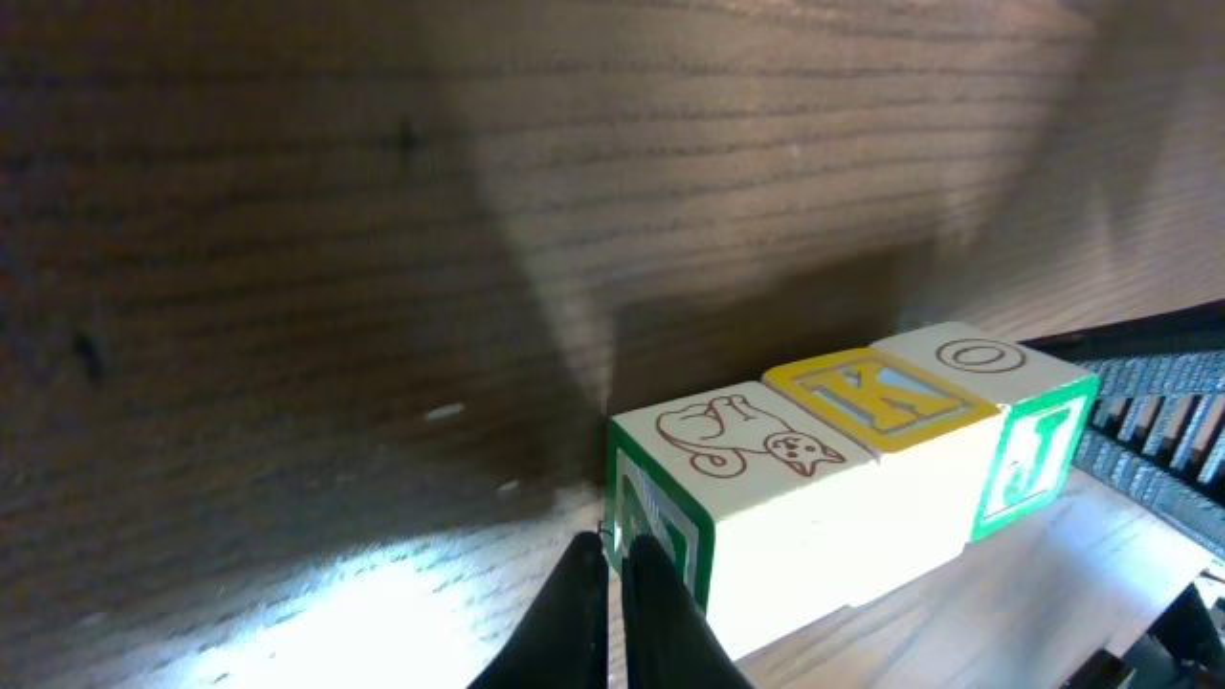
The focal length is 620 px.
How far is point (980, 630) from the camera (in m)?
0.26
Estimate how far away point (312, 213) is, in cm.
6.8
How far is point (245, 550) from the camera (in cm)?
7.7
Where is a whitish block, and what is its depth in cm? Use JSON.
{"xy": [1040, 389], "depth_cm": 11.2}
